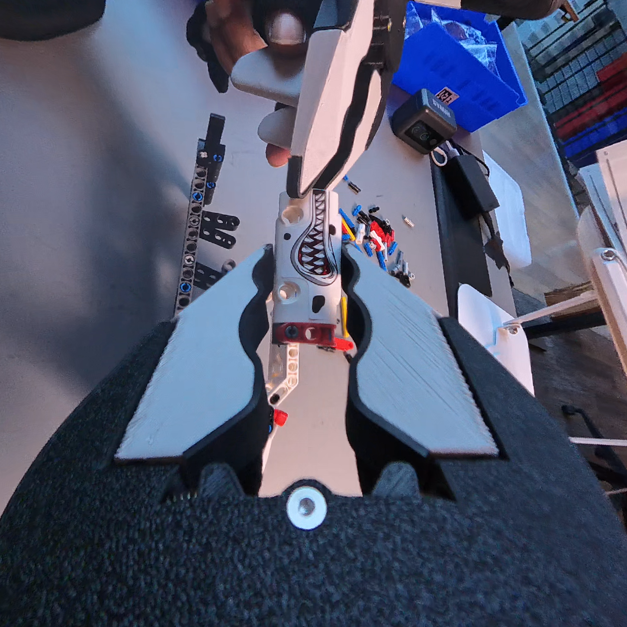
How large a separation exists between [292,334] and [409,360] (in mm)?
59

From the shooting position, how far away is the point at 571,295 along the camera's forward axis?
7.498 ft

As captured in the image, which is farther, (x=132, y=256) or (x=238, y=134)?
(x=238, y=134)

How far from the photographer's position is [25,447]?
18.1 centimetres

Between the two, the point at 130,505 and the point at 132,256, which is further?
the point at 132,256

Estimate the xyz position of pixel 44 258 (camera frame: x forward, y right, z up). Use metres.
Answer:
(0.204, -0.160, 0.034)

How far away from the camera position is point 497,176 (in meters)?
1.349

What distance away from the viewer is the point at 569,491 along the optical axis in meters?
0.061

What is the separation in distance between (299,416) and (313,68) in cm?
23.0

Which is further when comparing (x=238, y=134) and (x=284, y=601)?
(x=238, y=134)

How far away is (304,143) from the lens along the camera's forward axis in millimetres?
132

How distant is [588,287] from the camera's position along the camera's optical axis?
2.223 meters

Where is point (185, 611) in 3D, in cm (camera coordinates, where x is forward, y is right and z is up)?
(4.5, -1.5, -3.6)

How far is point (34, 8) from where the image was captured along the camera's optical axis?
0.219 m

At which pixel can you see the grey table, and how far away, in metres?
(8, 228), 0.196 metres

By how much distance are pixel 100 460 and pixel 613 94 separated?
5.542 meters

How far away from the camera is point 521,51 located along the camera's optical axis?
437.2 centimetres

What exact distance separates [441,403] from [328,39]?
13.7 centimetres
